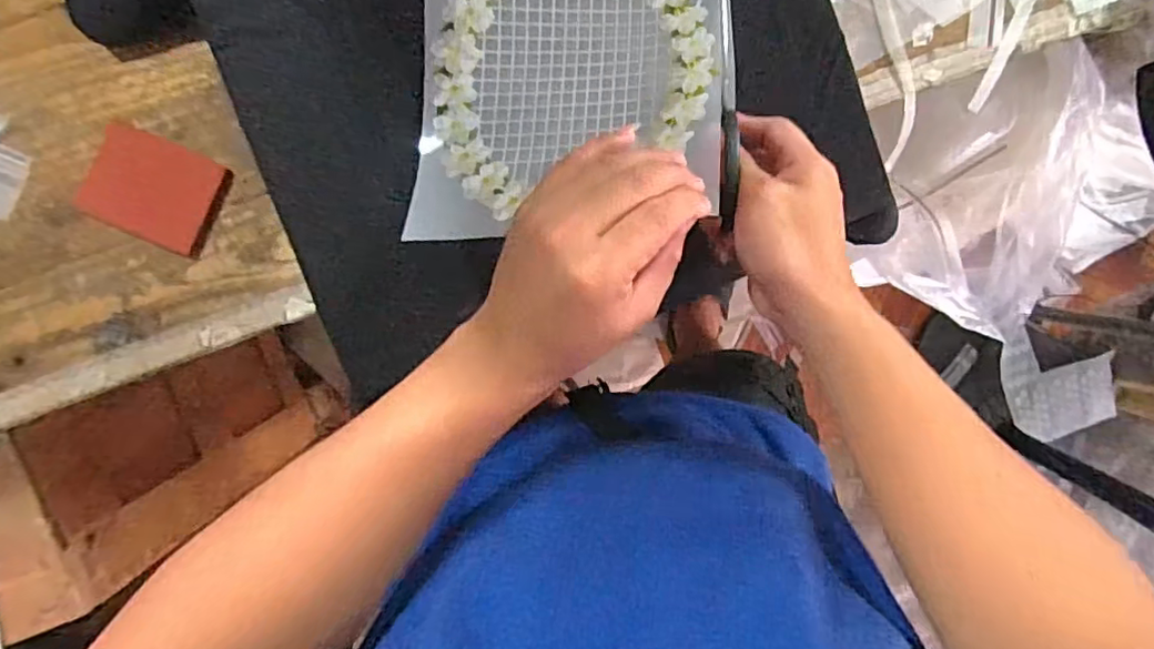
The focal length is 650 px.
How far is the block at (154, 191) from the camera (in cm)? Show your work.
Endpoints: (92, 163), (216, 217)
Real span ≈ 10.7 cm
Span in pixels = √((216 - 92)² + (217 - 163)²) = 135 px
Depth = focal length × real span / span in pixels = 650 × 10.7 / 135 = 51.5 cm
